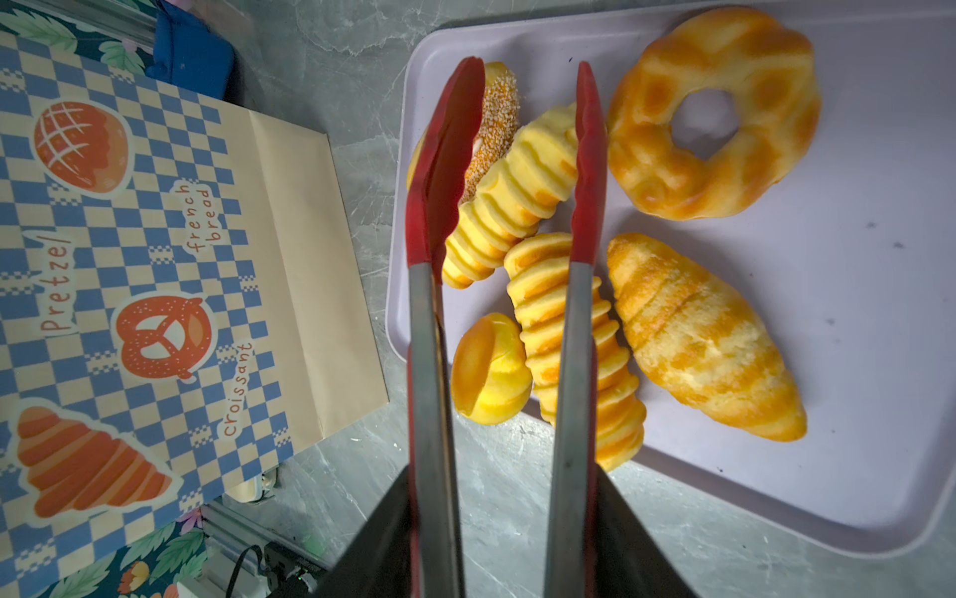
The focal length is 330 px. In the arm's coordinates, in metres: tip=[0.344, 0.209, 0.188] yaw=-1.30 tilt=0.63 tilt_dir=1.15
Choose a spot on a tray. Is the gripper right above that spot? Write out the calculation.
Tray: pixel (853, 310)
Spot straight below the gripper: (496, 480)
Offset right in the picture ≈ 0.125 m
Offset up in the picture ≈ 0.031 m
Picture right, in the arm's axes = (cos(yaw), sin(yaw)) = (cos(-1.30), sin(-1.30)) = (0.267, -0.964)
Picture up, in the arm's axes = (-sin(yaw), cos(yaw)) = (0.964, 0.267)
Move = offset right * picture right + offset up * picture up = 0.125 * (0.267, -0.964) + 0.031 * (0.964, 0.267) = (0.063, -0.112) m
New position = tip + move = (0.344, 0.209) + (0.063, -0.112) = (0.407, 0.097) m
Length of the move = sqrt(0.063^2 + (-0.112)^2) = 0.129 m
Lined up (within 0.02 m)? 0.129 >= 0.02, so no
